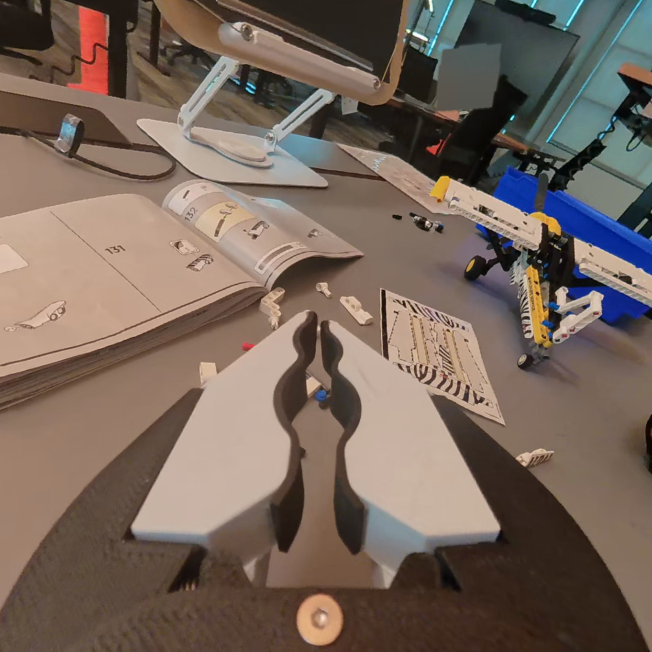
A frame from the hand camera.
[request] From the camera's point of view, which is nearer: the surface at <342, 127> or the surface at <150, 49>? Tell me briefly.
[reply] The surface at <150, 49>.
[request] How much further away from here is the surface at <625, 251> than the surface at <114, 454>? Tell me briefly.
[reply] Estimated 1.2 ft.
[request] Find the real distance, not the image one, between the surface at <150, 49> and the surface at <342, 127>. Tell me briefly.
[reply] It comes to 7.0 ft.
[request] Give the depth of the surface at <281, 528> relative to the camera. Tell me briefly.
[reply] Somewhere near 0.2 ft.
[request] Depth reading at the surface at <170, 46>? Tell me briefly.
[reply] The depth is 14.5 ft.
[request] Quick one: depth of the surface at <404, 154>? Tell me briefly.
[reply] Maybe 8.5 ft.
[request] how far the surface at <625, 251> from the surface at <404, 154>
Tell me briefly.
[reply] My estimate is 7.5 ft.
